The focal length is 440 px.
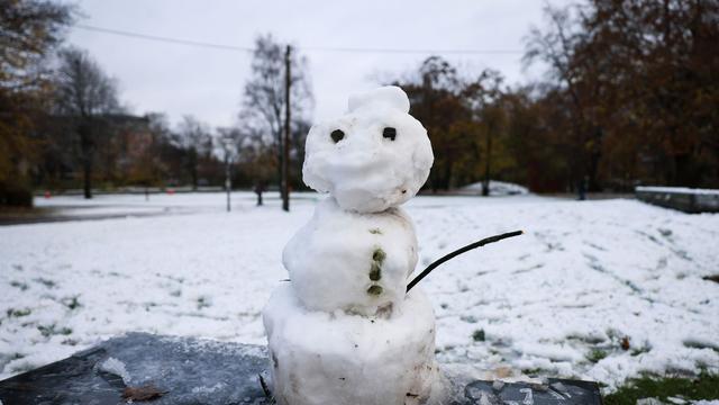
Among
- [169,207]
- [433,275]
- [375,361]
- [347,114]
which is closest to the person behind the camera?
[375,361]

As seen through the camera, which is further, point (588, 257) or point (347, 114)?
point (588, 257)

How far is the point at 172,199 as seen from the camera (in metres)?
30.7

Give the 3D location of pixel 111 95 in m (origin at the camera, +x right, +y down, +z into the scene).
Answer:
(-19.34, -8.37, 34.47)

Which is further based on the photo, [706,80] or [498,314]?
[706,80]

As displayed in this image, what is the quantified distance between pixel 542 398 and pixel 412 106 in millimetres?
32484

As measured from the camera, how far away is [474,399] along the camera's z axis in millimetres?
2869

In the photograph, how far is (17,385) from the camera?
122 inches

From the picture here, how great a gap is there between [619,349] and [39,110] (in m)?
21.6

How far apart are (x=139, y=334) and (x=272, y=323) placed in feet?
7.94

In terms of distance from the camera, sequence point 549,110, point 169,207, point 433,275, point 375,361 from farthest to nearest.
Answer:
point 549,110, point 169,207, point 433,275, point 375,361

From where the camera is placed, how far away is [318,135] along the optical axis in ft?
8.16

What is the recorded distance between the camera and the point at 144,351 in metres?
3.72

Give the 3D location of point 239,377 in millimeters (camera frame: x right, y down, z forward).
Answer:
(-872, 1273, 3219)

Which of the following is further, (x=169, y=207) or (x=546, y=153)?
(x=546, y=153)

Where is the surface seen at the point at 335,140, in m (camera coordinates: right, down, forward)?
(-0.14, -0.35, 2.48)

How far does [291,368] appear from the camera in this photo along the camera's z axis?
2.20 meters

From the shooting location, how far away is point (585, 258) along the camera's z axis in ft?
24.8

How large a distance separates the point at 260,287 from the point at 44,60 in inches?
661

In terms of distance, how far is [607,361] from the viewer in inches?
159

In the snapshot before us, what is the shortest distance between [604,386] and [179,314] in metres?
4.93

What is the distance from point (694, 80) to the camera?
1095 centimetres

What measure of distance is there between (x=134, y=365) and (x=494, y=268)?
19.1ft
